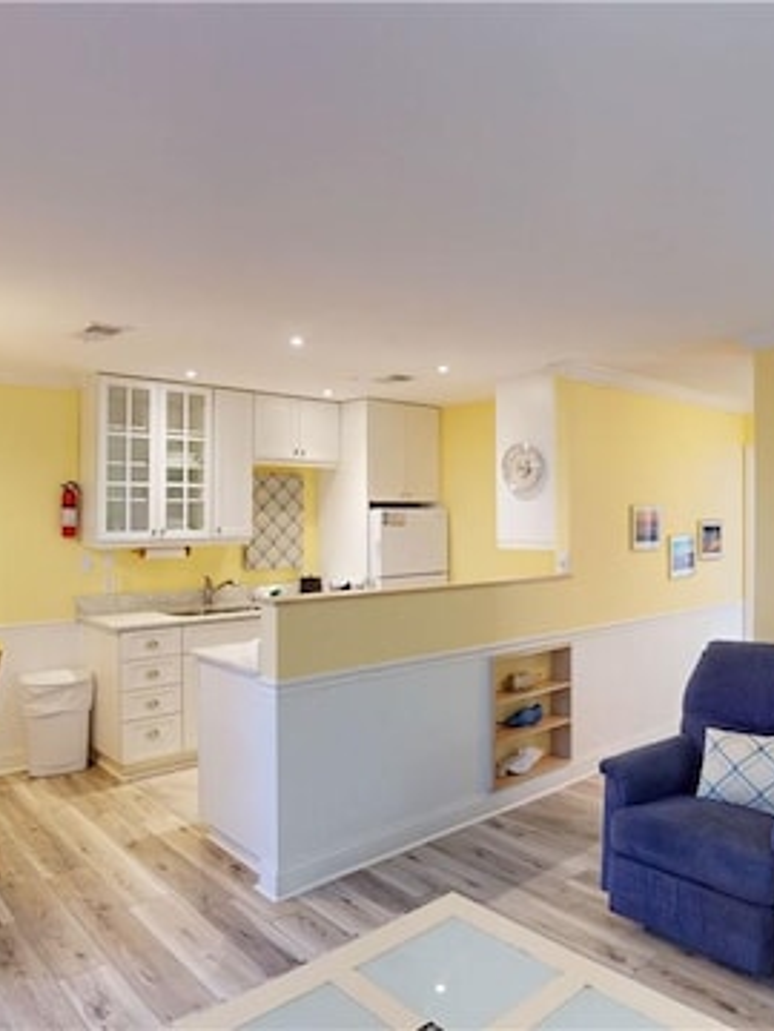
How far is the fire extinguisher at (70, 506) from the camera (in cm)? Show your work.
Opposite edges: (70, 480), (70, 538)
True span ≈ 37.5 cm
Span in the image = 538 - 480 = 58 px
Focal length ≈ 770 px
Distance = focal length · true span / span in the image = 770 · 37.5 / 58 = 497.8 cm
